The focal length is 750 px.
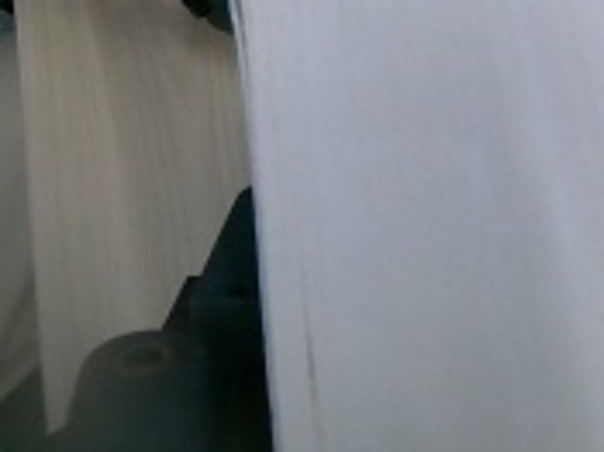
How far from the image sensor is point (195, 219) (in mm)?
313

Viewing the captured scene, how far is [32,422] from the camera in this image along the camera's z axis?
45.5cm

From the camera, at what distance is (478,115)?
0.07 metres

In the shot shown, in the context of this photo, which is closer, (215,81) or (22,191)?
(215,81)

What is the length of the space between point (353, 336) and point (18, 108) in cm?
36.9

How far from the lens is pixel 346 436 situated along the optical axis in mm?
66

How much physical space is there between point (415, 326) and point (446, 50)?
2.7cm

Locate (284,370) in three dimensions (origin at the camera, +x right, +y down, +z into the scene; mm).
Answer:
(-1, 13, 69)

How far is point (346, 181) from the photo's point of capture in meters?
0.07

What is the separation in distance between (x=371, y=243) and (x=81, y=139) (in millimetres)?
281

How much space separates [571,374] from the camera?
65mm

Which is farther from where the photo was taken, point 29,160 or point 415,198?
point 29,160

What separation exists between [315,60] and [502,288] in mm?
29

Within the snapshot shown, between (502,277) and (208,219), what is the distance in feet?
0.82

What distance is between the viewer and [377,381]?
0.220 feet

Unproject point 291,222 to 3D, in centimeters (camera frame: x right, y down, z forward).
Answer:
(-0.1, 0.0, 7.1)

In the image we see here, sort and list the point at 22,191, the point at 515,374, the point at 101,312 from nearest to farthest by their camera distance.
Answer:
the point at 515,374 < the point at 101,312 < the point at 22,191

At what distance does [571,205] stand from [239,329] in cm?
3.7

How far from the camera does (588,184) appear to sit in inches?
2.68

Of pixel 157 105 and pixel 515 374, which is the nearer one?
pixel 515 374

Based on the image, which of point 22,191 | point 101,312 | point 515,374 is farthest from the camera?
point 22,191

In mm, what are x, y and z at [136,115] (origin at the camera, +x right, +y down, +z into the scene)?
(-70, -48, 329)

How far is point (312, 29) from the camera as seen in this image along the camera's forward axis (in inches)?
2.96
